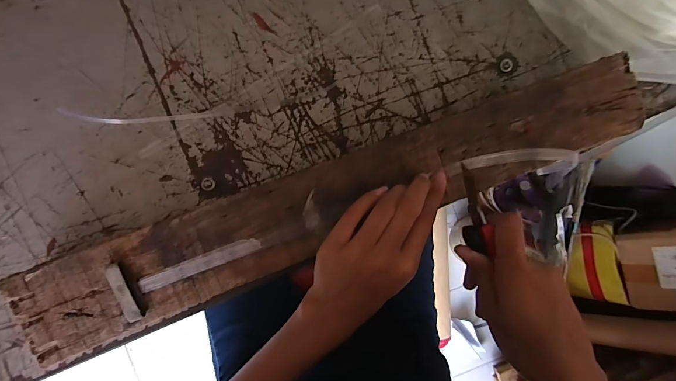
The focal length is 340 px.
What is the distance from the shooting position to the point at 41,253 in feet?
0.957

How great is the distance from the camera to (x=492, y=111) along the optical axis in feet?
0.911

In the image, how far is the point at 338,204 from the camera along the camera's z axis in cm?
26.7

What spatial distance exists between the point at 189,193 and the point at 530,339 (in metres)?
0.284

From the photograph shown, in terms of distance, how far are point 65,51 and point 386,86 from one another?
27.8cm

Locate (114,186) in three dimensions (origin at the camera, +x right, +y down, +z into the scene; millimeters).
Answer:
(-192, -4, 296)

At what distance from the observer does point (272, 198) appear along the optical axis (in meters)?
0.260

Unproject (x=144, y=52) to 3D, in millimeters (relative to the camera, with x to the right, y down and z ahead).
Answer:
(-167, -119, 299)

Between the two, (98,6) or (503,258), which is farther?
(98,6)

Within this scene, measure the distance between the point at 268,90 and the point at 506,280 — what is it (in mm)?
246

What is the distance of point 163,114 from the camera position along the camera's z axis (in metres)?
0.301

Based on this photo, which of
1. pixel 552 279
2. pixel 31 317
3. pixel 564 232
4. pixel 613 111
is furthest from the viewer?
pixel 564 232

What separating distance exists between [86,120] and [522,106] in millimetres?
368

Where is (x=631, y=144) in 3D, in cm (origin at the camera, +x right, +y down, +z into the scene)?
(84.5, -13.3, 97.0)

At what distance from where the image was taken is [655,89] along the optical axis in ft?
1.134

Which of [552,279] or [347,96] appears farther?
[347,96]

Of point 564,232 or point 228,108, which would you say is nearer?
point 228,108

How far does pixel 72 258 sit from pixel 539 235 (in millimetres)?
1116

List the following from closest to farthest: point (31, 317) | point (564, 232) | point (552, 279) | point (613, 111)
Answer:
point (552, 279), point (31, 317), point (613, 111), point (564, 232)

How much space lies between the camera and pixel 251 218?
0.259m

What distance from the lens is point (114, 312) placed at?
25.0 centimetres

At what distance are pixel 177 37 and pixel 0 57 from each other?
5.65 inches

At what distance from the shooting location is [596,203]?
3.278 ft
